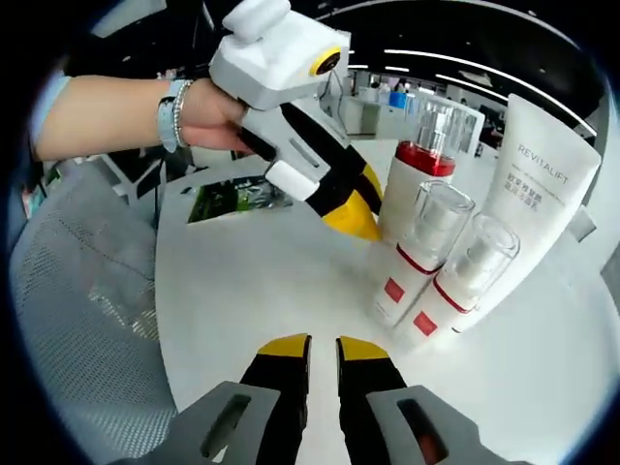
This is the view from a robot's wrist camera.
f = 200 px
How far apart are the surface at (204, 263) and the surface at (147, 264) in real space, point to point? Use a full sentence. The 3D distance between the surface at (204, 263) and the surface at (147, 264) comes to 9.7 cm.
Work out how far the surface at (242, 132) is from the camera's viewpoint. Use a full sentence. The camera sees the surface at (242, 132) at a depth of 10.9 cm.
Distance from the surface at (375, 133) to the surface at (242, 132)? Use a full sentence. The segment joining the surface at (242, 132) and the surface at (375, 133) has a length of 350.1 cm.
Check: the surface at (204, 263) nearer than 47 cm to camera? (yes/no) yes
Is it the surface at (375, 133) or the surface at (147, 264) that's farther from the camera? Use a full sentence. Of the surface at (375, 133) and the surface at (147, 264), the one farther from the camera is the surface at (375, 133).
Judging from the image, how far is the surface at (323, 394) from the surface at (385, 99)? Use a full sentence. Measured point to point, the surface at (323, 394) and the surface at (385, 99) are 330.5 cm apart.
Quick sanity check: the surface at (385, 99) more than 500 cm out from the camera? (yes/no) no
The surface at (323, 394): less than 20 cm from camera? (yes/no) yes
